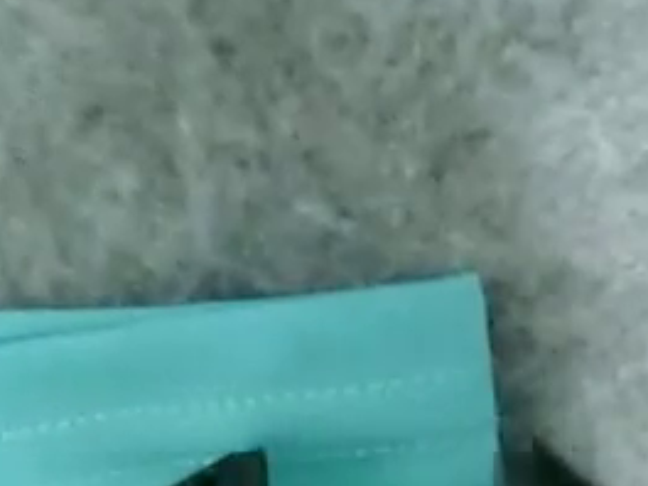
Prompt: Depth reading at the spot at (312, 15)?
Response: 12.8 cm

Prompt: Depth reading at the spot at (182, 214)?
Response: 13.2 cm

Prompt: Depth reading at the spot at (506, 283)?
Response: 12.8 cm

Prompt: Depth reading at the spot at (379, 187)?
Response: 12.8 cm

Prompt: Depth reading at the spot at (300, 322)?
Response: 12.6 cm

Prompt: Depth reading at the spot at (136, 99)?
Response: 13.1 cm

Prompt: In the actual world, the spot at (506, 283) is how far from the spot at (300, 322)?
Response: 2.4 cm

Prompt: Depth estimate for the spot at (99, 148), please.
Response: 13.2 cm

